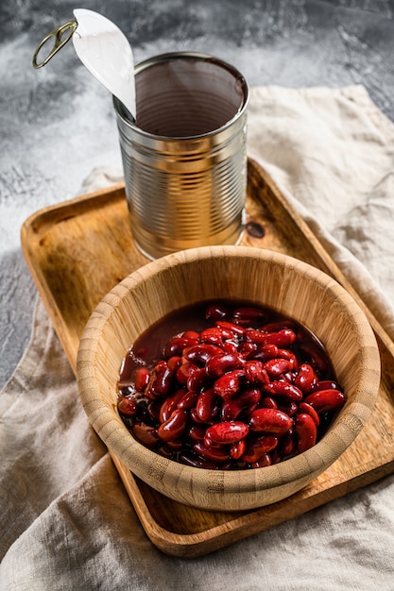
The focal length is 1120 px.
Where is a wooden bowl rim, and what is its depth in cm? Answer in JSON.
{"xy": [204, 475], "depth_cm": 52.3}
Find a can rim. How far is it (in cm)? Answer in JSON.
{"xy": [186, 56], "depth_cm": 65.8}
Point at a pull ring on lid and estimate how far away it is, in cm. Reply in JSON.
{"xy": [59, 42], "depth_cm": 60.0}
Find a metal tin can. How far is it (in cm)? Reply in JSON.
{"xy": [185, 152], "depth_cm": 61.4}
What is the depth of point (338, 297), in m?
0.588
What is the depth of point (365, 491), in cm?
59.9
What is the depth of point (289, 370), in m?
0.571
